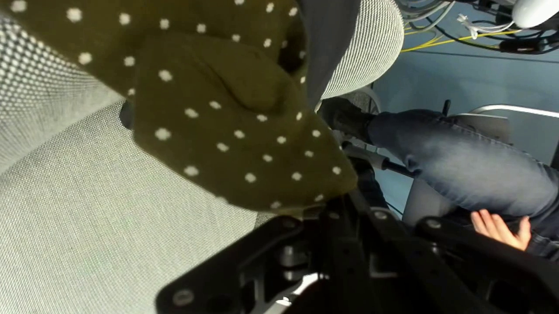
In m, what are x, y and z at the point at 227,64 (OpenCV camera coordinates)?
(-0.022, -0.038, 0.131)

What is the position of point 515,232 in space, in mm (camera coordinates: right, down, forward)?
(561, 177, 769)

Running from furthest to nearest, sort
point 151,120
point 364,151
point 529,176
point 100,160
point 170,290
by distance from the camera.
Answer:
point 364,151 → point 529,176 → point 100,160 → point 151,120 → point 170,290

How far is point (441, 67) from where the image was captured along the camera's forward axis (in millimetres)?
1381

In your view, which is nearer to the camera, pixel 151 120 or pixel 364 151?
pixel 151 120

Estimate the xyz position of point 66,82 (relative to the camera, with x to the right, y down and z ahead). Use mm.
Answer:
(-92, -33, 137)

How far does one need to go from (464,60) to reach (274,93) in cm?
144.4

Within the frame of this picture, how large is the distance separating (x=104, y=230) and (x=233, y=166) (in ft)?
1.479

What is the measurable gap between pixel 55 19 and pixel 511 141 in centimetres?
129.8

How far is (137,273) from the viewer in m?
0.551

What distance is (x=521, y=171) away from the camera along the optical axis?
74.0 centimetres

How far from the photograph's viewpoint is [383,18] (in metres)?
0.241

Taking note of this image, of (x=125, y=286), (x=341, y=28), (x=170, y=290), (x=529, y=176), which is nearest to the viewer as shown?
(x=170, y=290)

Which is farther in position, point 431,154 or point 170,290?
point 431,154

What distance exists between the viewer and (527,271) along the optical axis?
9.5 centimetres

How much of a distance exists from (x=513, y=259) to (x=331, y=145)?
7.8 cm

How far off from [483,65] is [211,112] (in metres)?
1.452

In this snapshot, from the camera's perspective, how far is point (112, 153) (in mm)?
463

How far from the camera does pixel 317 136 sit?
0.482ft

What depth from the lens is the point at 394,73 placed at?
153.8cm

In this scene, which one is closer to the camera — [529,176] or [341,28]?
[341,28]

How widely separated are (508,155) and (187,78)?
0.840 m

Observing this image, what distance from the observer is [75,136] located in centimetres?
42.7
